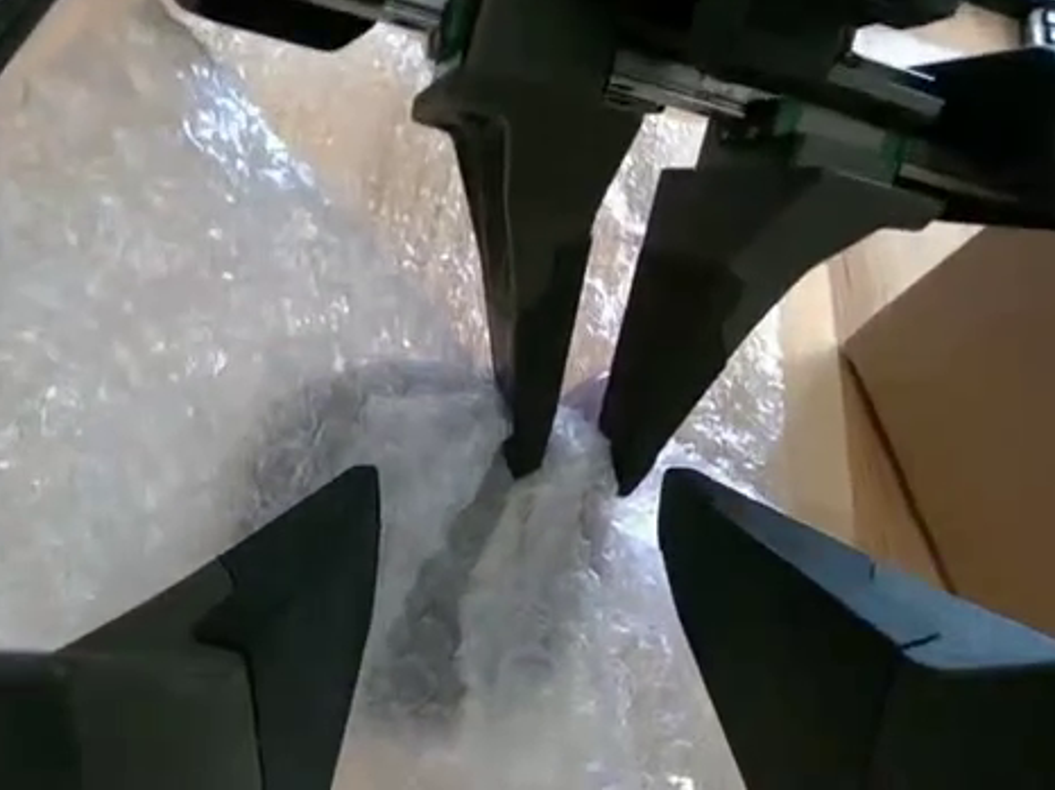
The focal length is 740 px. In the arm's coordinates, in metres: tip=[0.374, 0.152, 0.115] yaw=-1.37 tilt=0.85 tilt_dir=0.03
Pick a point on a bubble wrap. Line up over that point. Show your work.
Bubble wrap: pixel (549, 481)
Spot straight below the gripper: (431, 634)
Gap right in the picture ≈ 0.012 m
Gap up in the picture ≈ 0.018 m
Picture right, in the arm's axes = (cos(yaw), sin(yaw)) = (cos(-1.37), sin(-1.37)) = (0.199, -0.980)
Picture up, in the arm's axes = (-sin(yaw), cos(yaw)) = (0.980, 0.199)
Move = gap right × picture right + gap up × picture up = 0.012 × (0.199, -0.980) + 0.018 × (0.980, 0.199) = (0.020, -0.008) m
Target = tip + move = (0.374, 0.152) + (0.020, -0.008) = (0.394, 0.144) m
Distance to move = √(0.020² + (-0.008)²) = 0.022 m
Lined up already (within 0.02 m)? 0.022 ≥ 0.02, so no
